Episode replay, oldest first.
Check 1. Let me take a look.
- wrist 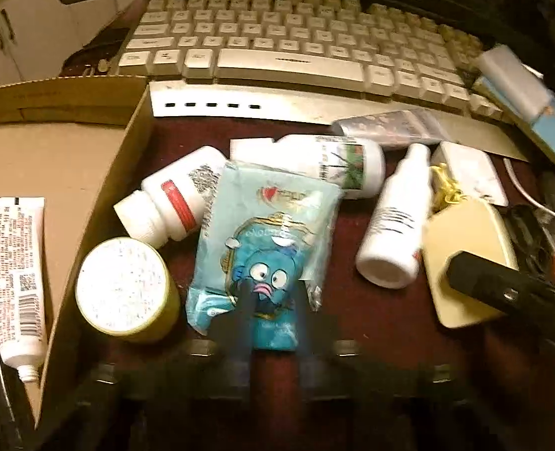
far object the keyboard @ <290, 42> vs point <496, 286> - The keyboard @ <290, 42>
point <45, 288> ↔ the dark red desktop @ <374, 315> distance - 6.6 inches
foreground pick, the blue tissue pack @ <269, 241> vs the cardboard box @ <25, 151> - The blue tissue pack
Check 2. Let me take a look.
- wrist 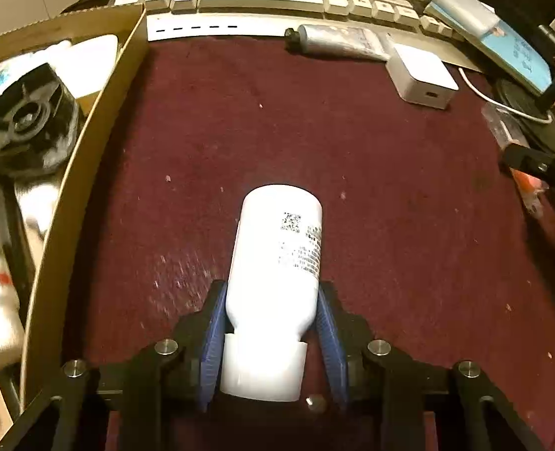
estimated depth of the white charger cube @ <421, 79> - 7.2 inches
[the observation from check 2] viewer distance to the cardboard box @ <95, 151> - 5.2 inches
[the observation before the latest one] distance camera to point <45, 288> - 4.8 inches
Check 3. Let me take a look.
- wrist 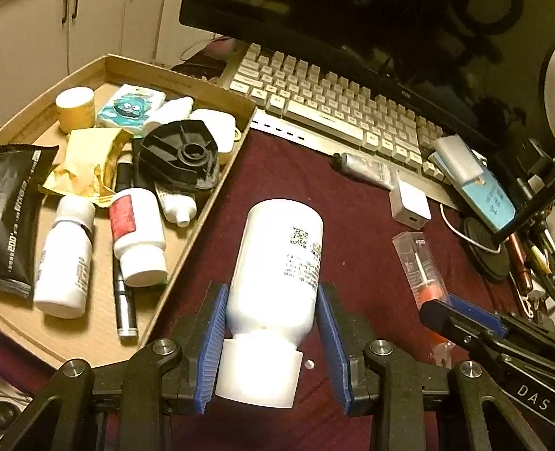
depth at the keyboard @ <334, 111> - 14.8 inches
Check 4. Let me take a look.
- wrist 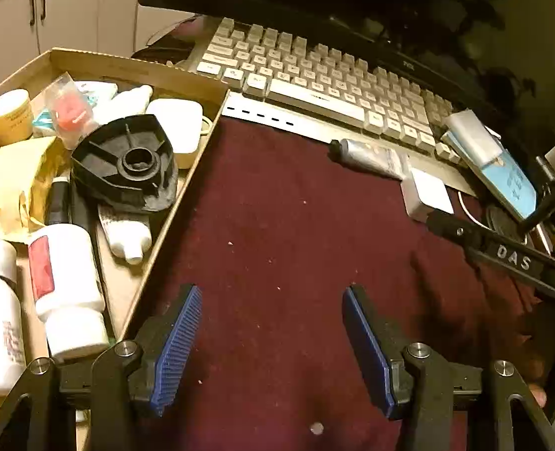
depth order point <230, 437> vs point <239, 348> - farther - Point <239, 348>
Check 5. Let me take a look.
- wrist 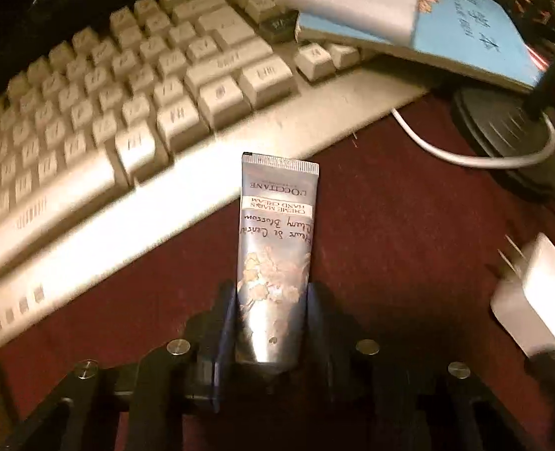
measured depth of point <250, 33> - 5.7 inches
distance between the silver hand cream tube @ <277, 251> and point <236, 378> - 2.1 inches
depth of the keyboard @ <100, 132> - 5.0 inches
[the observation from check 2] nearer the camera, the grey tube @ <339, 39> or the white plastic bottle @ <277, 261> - The white plastic bottle
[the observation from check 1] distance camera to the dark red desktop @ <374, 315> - 5.6 inches
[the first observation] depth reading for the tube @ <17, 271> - 4.3 inches
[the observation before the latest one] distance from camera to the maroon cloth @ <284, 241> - 8.4 inches
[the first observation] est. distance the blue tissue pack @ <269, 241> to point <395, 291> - 3.0 inches
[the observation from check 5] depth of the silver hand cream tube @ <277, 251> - 4.8 inches
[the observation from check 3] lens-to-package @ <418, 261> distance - 7.7 inches
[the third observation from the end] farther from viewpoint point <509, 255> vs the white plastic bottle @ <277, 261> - Point <509, 255>
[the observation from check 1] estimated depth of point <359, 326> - 5.5 inches
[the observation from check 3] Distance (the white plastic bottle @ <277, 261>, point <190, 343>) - 1.7 inches
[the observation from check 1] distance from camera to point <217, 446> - 4.2 inches
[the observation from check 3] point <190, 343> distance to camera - 3.2 inches
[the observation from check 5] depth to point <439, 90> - 6.5 inches
